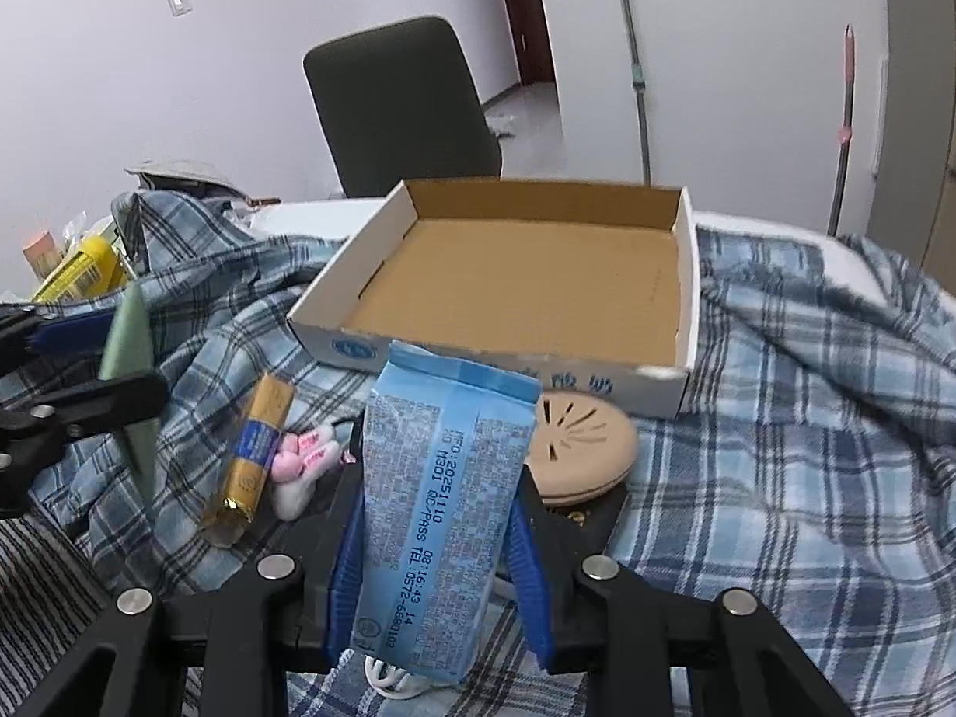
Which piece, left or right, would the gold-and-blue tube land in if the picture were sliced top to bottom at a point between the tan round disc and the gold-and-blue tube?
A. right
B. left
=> B
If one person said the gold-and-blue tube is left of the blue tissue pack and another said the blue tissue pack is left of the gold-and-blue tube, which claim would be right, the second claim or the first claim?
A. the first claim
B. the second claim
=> A
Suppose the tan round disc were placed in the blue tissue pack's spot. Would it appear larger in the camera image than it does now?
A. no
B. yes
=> B
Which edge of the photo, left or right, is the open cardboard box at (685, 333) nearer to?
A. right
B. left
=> A
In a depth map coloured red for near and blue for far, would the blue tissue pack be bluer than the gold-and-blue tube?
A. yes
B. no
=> B
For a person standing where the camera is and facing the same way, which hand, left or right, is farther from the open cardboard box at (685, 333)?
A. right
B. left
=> B
